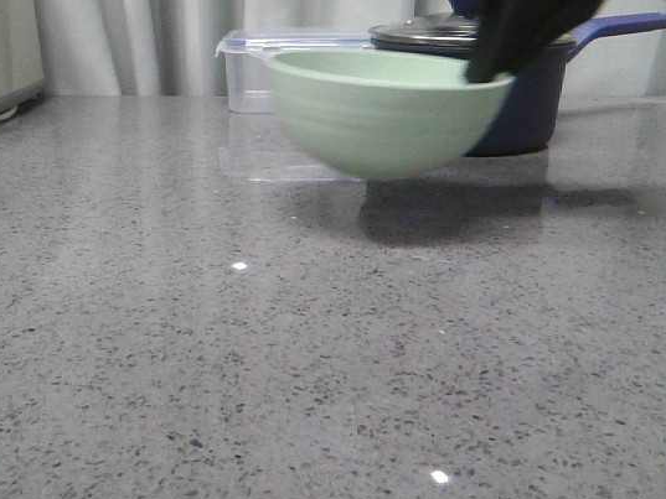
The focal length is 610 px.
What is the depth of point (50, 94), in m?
0.748
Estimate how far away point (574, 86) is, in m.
0.783
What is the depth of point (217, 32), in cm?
76.5
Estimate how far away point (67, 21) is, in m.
0.711
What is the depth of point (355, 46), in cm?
61.7
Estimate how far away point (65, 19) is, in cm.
71.0
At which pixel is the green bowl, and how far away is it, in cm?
(399, 115), 28.4 cm
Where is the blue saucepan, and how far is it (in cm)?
(532, 118), 49.1 cm
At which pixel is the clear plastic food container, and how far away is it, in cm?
(243, 51), 61.6 cm
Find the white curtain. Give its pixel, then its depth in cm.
(112, 27), 78.8 cm
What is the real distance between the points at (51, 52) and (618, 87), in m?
0.696
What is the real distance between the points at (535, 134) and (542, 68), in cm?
5.2
